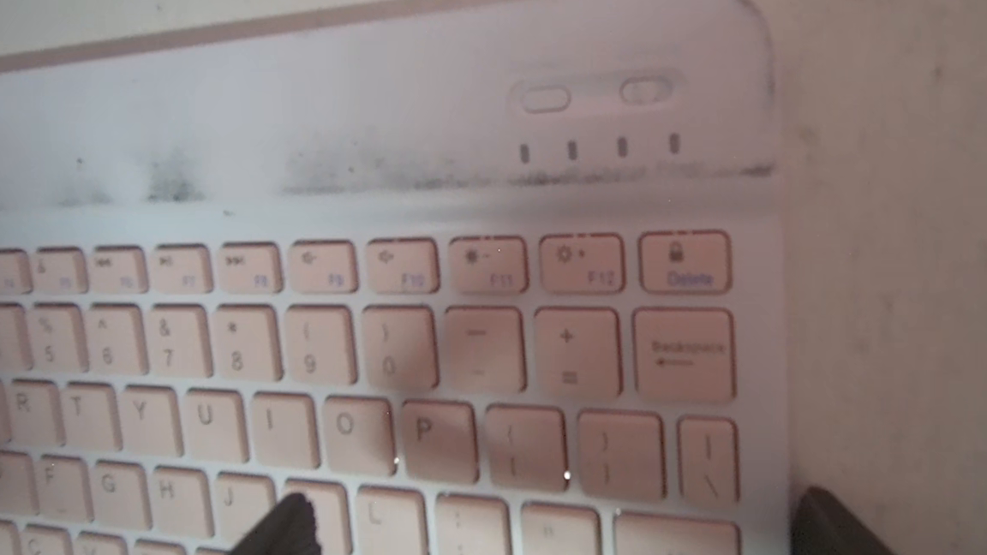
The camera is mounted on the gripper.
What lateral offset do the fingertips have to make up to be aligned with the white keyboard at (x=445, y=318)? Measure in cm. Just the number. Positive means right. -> -2.1
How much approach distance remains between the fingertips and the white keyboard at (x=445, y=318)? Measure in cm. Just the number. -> 2.6
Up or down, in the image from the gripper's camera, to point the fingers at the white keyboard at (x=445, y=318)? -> up
